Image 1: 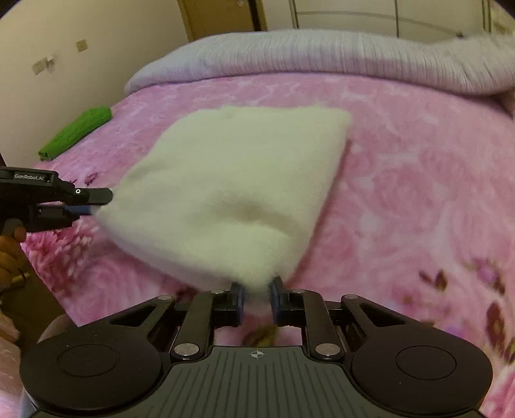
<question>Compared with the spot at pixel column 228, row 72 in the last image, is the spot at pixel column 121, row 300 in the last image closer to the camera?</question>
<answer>yes</answer>
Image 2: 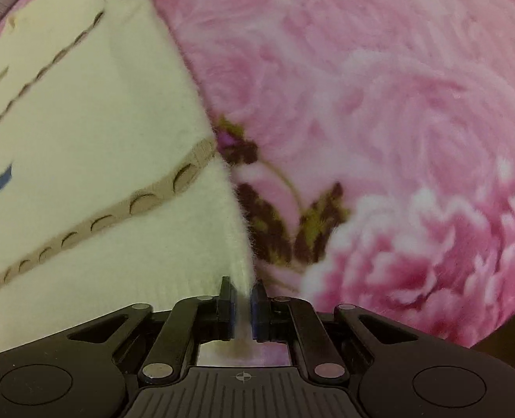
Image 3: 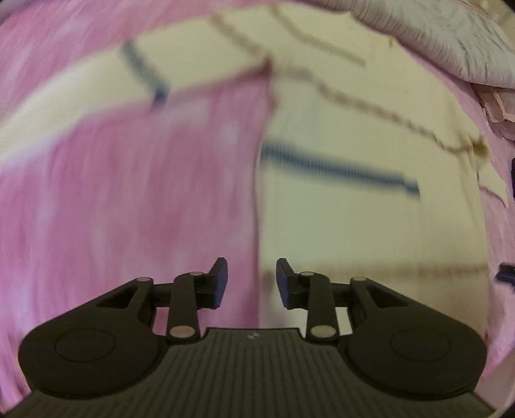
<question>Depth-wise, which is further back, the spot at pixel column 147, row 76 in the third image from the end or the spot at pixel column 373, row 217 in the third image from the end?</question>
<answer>the spot at pixel column 147, row 76 in the third image from the end</answer>
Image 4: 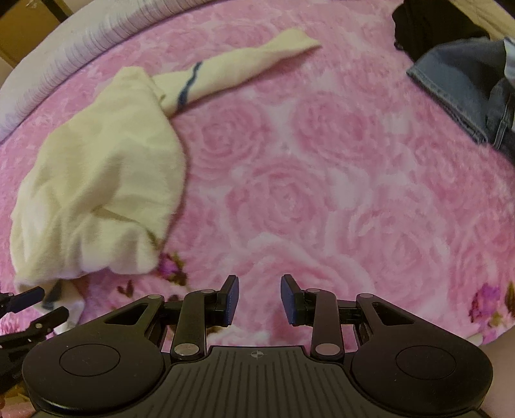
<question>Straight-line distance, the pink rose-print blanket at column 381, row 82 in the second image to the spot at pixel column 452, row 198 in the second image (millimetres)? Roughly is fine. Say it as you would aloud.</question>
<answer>eighty-six millimetres</answer>
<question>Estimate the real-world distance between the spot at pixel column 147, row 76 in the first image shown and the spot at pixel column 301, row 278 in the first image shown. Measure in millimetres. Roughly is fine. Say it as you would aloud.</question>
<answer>one thousand ninety-eight millimetres</answer>
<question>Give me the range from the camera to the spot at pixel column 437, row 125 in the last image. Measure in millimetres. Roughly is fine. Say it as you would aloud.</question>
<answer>two hundred forty-two millimetres</answer>
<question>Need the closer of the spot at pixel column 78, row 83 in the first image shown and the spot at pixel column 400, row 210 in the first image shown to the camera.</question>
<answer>the spot at pixel column 400, row 210 in the first image shown</answer>
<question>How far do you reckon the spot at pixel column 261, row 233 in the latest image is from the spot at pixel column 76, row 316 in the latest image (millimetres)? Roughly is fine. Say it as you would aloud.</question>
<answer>two hundred ninety-eight millimetres</answer>
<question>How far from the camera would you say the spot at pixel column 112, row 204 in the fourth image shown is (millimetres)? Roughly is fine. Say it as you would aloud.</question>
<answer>two hundred fifty-six millimetres</answer>
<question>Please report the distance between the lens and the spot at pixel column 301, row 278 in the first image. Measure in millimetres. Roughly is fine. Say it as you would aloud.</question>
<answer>one hundred sixty-three millimetres</answer>
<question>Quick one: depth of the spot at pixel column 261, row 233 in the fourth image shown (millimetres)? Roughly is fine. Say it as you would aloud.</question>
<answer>two hundred fifty-nine millimetres</answer>
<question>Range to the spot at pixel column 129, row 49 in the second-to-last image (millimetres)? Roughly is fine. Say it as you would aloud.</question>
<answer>two hundred thirty-seven millimetres</answer>
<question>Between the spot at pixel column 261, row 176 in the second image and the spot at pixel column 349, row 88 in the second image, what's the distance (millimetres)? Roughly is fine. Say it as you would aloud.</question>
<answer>eighty-two millimetres</answer>
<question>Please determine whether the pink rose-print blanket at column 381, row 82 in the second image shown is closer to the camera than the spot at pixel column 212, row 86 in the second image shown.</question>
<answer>yes</answer>
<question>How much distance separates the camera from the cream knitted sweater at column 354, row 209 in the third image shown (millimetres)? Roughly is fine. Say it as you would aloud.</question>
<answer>two hundred twenty-five millimetres</answer>
